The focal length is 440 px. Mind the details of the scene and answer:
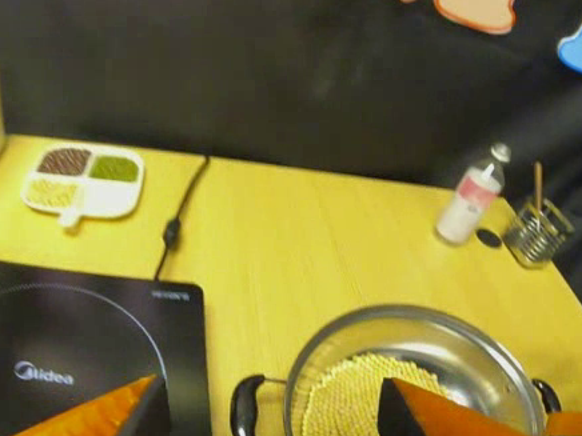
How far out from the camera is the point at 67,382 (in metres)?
0.276

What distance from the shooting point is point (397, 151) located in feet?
2.247

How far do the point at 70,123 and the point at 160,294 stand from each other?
36.4 cm

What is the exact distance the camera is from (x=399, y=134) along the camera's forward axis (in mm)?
658

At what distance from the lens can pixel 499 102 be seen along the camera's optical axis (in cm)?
62.4

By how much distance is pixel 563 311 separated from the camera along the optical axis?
58.5cm

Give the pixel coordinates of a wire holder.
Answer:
(538, 231)

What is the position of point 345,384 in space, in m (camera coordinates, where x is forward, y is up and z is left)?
(0.354, -0.169, -0.049)

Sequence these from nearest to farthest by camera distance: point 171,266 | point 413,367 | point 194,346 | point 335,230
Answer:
1. point 194,346
2. point 413,367
3. point 171,266
4. point 335,230

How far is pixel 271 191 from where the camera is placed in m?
0.630

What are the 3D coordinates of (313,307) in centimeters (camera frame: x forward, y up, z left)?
(47.4, -11.5, -2.5)

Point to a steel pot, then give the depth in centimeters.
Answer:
[426,328], 40.4 centimeters

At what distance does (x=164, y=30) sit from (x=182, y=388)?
46.5 cm

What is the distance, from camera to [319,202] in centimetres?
64.4

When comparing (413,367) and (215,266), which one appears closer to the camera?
(413,367)

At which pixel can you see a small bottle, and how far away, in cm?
(470,195), 57.9 cm

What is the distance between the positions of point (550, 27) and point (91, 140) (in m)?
0.742

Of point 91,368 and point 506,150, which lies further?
point 506,150

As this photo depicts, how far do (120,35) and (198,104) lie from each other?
6.21 inches

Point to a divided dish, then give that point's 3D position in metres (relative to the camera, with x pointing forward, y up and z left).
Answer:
[83,180], at (0.513, 0.055, 0.272)

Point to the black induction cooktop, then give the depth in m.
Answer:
(10, 344), 0.280 m

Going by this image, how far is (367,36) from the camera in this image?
1.703 feet
